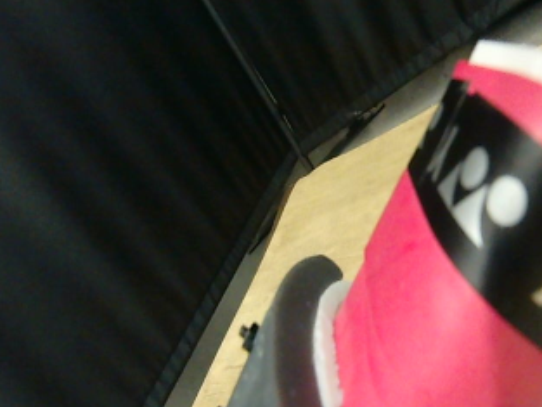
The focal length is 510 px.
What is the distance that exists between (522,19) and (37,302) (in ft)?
1.636

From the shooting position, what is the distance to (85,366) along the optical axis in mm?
434

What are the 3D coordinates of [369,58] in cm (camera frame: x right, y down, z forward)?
(9.8, -14.5, 50.5)

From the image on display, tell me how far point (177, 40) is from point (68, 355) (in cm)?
30.2

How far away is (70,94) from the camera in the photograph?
0.440 metres

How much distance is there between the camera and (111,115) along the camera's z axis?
0.461 m

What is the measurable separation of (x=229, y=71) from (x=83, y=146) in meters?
0.174

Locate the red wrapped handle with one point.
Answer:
(480, 300)

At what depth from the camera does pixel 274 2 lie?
493mm

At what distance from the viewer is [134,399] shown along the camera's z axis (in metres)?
0.453

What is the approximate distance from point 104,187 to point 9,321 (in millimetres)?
124

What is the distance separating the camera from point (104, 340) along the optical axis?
1.461ft

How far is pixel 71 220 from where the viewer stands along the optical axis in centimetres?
43.4

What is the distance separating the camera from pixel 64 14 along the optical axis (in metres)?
0.441

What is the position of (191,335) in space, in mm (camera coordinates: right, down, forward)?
(-77, 128, 491)
